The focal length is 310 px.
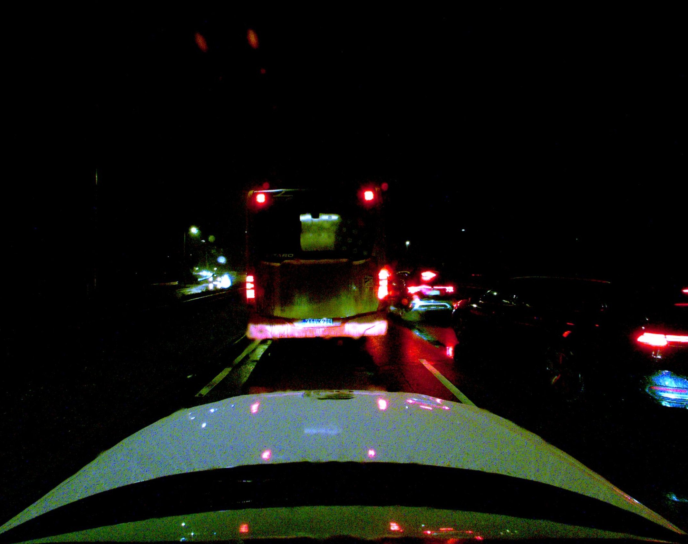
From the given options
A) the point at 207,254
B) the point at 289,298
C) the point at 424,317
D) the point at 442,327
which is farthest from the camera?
the point at 207,254

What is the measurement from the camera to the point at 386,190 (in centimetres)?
560

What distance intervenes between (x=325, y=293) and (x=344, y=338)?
84cm

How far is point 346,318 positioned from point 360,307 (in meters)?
0.31

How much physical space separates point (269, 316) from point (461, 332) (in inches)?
159

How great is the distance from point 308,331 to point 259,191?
2.58 meters

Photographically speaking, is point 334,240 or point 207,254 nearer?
point 334,240

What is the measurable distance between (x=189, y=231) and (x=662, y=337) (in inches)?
2232

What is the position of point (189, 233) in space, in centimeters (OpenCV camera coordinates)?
(-2761, -669, 5411)

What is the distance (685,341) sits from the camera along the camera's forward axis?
3.01 meters

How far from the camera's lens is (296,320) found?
5.48m

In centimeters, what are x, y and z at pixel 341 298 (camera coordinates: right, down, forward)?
(-5, 45, 548)

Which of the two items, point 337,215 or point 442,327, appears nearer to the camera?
point 337,215

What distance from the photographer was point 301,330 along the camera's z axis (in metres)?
5.45

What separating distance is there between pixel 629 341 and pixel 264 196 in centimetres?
518

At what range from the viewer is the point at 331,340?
5.45m

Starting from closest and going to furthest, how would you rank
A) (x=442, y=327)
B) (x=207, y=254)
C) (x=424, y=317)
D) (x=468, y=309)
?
(x=468, y=309), (x=442, y=327), (x=424, y=317), (x=207, y=254)

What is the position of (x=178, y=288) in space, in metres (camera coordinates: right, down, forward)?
(-19.24, 1.87, 35.03)

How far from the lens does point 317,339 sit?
5396 millimetres

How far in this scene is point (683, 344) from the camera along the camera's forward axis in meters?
3.00

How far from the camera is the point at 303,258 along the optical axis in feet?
17.9

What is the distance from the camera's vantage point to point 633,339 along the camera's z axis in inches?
125

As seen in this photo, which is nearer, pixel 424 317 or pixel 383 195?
pixel 383 195
